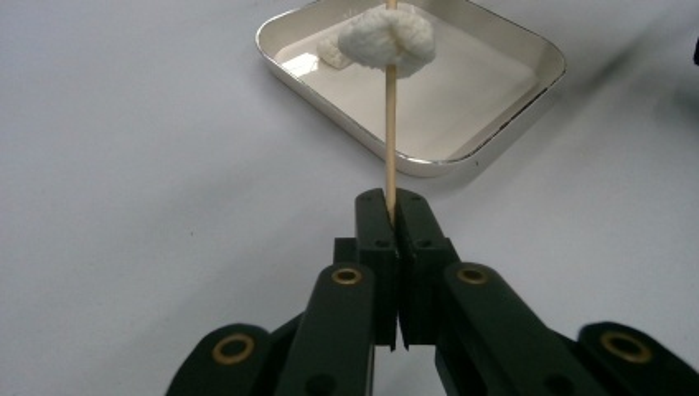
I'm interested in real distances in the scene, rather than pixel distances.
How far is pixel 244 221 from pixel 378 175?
0.068m

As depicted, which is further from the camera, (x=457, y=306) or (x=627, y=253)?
(x=627, y=253)

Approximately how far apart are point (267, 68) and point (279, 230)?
0.381ft

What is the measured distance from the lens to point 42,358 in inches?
4.82

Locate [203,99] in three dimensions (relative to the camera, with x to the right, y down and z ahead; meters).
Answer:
(-0.083, -0.056, 0.202)

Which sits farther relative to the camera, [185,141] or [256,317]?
[185,141]

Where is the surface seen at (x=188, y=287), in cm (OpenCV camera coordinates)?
(-6.3, 3.5, 14.0)

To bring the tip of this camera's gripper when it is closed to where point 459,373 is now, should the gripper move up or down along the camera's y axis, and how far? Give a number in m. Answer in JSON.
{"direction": "down", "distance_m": 0.025}

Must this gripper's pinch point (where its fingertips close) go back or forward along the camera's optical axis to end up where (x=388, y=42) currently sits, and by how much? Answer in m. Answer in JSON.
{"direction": "back", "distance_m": 0.020}

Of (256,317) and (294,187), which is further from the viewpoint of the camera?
(294,187)

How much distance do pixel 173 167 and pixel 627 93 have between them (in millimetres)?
280

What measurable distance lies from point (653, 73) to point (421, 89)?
173mm

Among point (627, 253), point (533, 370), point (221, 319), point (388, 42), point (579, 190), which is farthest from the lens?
point (579, 190)

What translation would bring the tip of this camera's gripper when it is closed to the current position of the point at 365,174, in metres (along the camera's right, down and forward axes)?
(-0.002, -0.020, 0.065)

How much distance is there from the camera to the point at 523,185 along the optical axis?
7.16 inches

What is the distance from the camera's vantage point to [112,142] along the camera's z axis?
0.590ft

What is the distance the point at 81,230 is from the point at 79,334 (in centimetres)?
4.6

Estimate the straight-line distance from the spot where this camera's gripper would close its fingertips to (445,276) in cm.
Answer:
4.6

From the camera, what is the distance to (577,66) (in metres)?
0.247

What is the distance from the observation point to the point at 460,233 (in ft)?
0.535

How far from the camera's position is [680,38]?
27.7 cm

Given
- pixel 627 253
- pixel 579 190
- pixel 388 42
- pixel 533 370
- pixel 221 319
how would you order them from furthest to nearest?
pixel 579 190 > pixel 627 253 > pixel 221 319 > pixel 388 42 > pixel 533 370

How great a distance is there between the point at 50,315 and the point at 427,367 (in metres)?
0.139

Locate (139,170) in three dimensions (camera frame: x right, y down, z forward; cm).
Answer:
(-10.1, -1.3, 17.1)

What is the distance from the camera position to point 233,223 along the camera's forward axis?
158 millimetres

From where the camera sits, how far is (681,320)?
0.476 feet

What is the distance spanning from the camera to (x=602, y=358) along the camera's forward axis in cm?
5.4
